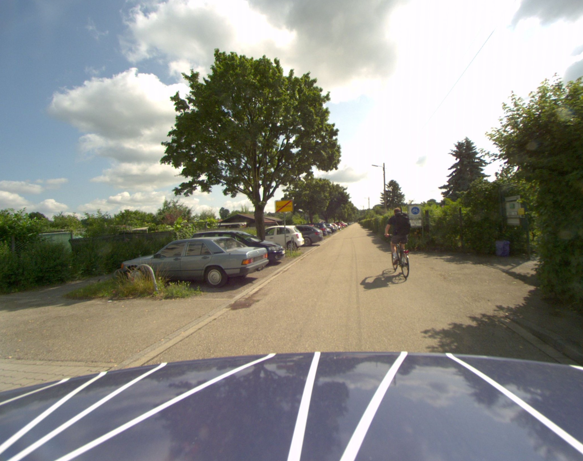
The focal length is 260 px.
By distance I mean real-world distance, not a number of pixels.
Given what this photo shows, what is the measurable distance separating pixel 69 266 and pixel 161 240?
4597mm

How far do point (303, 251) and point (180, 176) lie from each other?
7597 millimetres

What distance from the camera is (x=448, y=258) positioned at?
9189 millimetres

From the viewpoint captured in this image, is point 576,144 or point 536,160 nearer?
point 576,144

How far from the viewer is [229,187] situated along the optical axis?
14.0 m

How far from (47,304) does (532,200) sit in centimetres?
1101

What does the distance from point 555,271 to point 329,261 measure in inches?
316

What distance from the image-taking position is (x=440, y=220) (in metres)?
10.6

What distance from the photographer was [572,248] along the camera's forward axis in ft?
10.9

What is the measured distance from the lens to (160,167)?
1192cm

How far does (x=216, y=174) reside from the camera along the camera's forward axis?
44.0 ft

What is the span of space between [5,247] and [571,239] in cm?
1369

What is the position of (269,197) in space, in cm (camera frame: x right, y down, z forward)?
(-108, -169, 1344)

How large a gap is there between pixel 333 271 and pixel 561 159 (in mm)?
6627

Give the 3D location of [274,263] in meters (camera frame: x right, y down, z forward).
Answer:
(-0.60, 1.31, 10.33)

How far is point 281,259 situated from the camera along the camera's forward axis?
11.0 meters

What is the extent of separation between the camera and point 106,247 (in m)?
10.8

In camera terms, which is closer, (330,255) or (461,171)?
(330,255)

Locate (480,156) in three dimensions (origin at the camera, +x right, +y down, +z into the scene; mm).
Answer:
(3540, -1368, 4400)

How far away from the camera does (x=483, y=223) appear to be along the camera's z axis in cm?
874

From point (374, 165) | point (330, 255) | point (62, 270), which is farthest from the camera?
point (374, 165)

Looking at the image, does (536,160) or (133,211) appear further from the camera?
(133,211)

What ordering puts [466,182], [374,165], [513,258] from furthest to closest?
[466,182] > [374,165] > [513,258]
